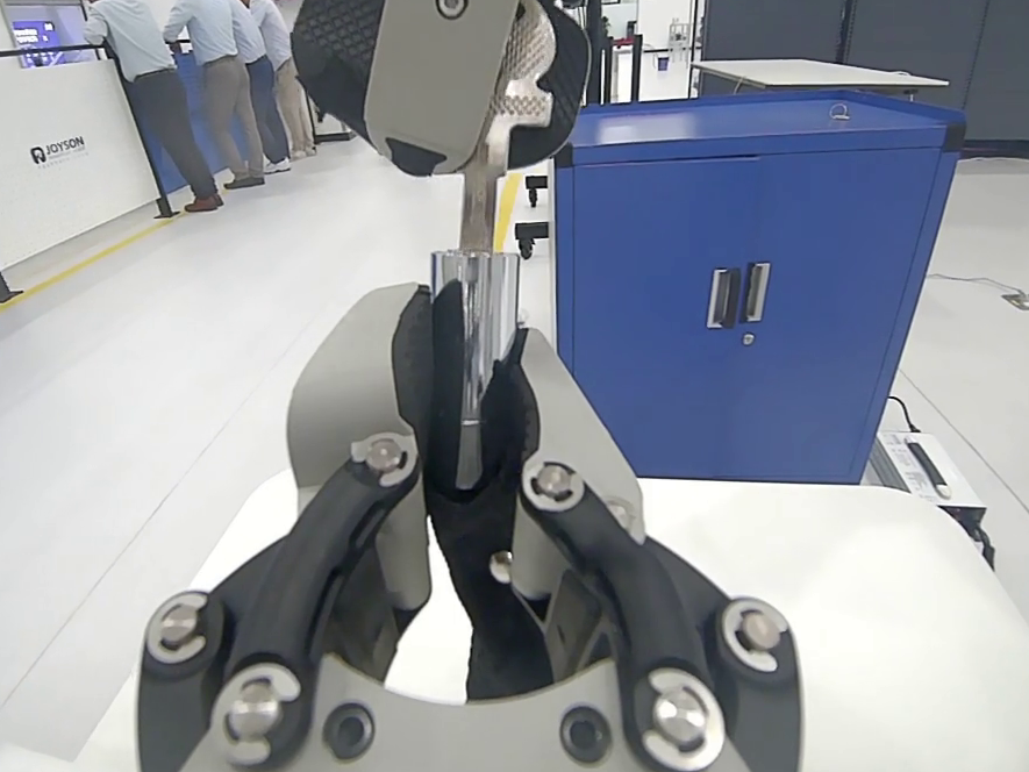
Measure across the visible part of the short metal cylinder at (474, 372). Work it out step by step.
Physical size ≈ 4.7 cm
Edges: (474, 251), (474, 485)
Apparent size = 485 - 251 = 234 px
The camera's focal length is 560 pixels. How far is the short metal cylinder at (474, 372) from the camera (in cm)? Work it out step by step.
Depth = focal length * physical size / apparent size = 560 * 4.7 / 234 = 11.2 cm
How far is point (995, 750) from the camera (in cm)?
27.7
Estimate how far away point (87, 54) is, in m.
3.625
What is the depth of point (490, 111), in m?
0.107
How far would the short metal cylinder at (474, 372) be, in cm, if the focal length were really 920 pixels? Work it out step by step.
Depth = focal length * physical size / apparent size = 920 * 4.7 / 234 = 18.5 cm
